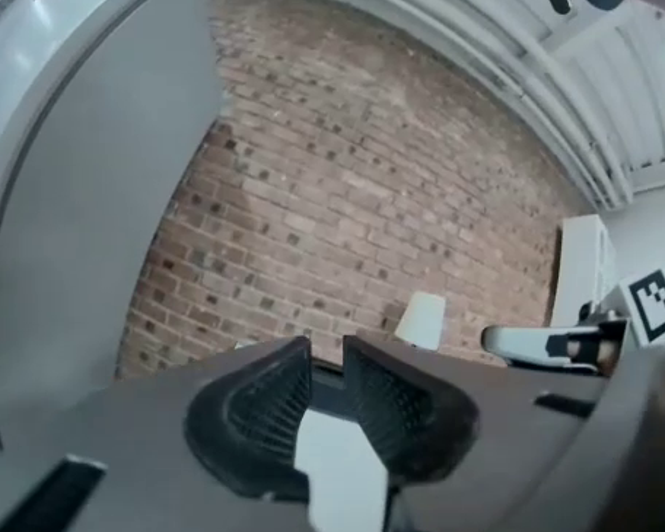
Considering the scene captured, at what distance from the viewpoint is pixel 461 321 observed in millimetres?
945

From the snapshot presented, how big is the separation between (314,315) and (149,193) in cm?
63.2

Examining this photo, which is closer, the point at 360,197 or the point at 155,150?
the point at 155,150

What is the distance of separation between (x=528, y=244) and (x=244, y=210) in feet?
5.043

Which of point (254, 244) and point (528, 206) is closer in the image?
point (254, 244)

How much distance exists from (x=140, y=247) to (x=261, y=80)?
0.771m

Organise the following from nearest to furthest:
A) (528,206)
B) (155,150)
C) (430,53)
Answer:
1. (155,150)
2. (430,53)
3. (528,206)

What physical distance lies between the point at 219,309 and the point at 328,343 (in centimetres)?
39.5

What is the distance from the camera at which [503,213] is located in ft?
3.312

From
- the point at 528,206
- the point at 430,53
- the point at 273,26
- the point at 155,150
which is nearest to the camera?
the point at 155,150

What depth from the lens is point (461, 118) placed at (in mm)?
921

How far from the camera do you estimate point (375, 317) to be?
0.831m

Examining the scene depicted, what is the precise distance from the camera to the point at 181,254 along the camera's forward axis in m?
0.650

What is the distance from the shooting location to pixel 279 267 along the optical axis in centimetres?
73.5

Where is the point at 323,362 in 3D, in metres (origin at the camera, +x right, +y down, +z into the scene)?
(-0.025, 0.272, 0.610)

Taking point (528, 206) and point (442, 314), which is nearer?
point (442, 314)

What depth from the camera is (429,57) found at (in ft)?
2.845

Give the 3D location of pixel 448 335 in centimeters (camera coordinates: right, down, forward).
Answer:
(51.4, 32.5, 92.8)

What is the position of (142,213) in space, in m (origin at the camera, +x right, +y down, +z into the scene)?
(-0.502, -0.120, 0.456)

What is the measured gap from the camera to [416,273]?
86.9cm

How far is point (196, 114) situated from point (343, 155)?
20.98 inches

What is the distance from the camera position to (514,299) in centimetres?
105.1

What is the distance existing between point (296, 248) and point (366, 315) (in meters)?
0.357
